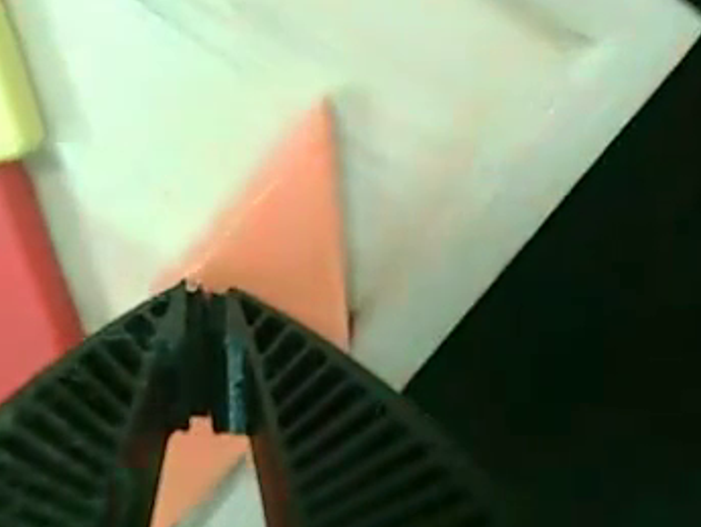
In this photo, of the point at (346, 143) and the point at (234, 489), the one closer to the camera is the point at (346, 143).
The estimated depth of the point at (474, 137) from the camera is 12.3 centimeters.
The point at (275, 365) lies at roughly 11.5 centimeters from the camera.
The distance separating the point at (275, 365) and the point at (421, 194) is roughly 3.1 centimeters.
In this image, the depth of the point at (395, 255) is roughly 13.1 centimeters.
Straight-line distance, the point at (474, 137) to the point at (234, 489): 6.6 centimeters.
